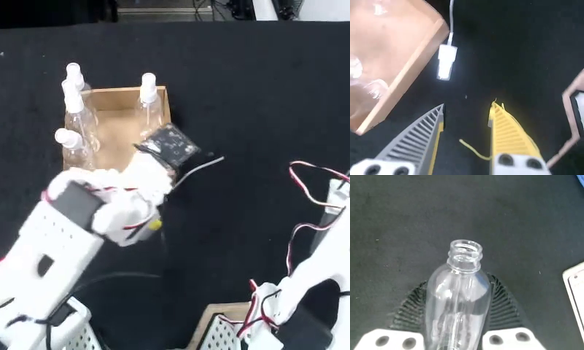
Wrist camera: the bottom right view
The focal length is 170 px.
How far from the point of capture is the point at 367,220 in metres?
0.186

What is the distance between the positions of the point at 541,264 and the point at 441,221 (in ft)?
0.443

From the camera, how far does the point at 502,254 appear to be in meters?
0.203

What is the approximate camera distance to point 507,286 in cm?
20.9

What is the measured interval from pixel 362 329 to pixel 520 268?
0.678ft

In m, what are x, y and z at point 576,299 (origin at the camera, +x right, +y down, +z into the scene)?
(0.145, 0.050, 0.217)

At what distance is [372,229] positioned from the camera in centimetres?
18.7

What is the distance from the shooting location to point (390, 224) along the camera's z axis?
18.8 cm

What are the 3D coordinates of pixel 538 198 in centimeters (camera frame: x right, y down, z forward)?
(8.7, -7.4, 19.7)

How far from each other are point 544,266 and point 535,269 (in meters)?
0.011

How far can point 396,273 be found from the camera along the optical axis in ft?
0.642

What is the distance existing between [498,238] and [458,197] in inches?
2.66

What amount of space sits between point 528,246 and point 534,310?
84 mm

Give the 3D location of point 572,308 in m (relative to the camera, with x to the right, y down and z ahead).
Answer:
(0.142, 0.064, 0.221)

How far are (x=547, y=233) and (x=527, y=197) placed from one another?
50mm

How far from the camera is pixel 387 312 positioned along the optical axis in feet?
0.657

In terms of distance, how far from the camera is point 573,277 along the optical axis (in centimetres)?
21.2

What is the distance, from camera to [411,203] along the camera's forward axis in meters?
0.187
